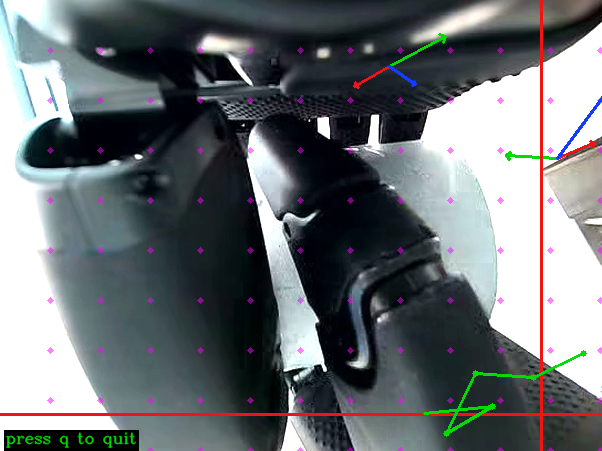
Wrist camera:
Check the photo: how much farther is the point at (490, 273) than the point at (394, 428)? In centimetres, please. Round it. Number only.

3

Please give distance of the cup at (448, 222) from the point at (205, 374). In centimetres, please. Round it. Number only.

7

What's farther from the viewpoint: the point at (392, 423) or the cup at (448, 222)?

cup at (448, 222)

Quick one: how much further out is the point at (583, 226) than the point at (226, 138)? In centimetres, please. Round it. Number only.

32

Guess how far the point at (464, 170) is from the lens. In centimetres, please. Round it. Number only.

9

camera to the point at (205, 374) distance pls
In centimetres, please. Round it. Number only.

6

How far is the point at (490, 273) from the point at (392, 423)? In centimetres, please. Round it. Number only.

5

